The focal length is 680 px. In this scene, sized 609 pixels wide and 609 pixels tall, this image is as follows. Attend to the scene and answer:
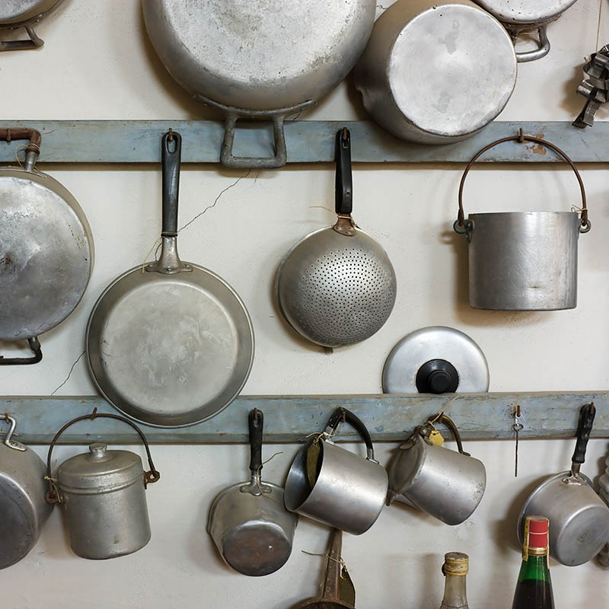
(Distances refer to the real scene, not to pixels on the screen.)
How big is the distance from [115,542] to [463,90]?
3.03 feet

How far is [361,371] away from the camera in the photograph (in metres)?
1.26

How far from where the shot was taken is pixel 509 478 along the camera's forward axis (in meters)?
1.29

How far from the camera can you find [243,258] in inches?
48.6

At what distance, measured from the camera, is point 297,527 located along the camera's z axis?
1.27m

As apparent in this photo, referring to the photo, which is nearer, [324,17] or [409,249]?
[324,17]

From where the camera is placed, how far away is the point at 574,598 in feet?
4.32

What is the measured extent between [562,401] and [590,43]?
2.14ft

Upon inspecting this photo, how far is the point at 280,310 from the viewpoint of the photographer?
4.05 ft

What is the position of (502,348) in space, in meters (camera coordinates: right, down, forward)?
(0.37, 0.08, 1.28)

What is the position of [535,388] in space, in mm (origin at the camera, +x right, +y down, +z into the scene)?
(435, 158, 1284)

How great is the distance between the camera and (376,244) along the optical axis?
118 centimetres

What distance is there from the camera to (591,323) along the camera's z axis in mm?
1287

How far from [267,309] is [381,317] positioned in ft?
0.69

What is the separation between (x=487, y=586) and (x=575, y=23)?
1.06 meters

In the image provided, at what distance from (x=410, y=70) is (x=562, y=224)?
350mm

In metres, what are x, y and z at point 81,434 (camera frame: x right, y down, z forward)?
(-0.39, 0.23, 1.19)

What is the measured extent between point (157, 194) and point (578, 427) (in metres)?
0.87

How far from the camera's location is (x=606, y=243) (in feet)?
4.18

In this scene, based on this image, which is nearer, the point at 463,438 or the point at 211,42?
the point at 211,42
